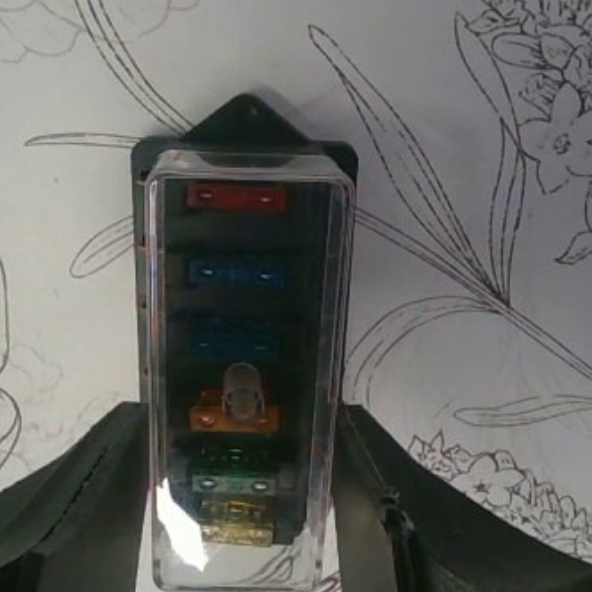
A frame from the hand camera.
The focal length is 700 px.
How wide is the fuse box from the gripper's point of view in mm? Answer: 43 mm
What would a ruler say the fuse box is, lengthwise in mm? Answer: 115 mm
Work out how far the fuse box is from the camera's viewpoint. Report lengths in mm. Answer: 138 mm
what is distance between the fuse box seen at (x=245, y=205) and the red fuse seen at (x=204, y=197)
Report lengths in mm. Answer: 8 mm
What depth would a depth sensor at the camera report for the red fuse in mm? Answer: 137 mm
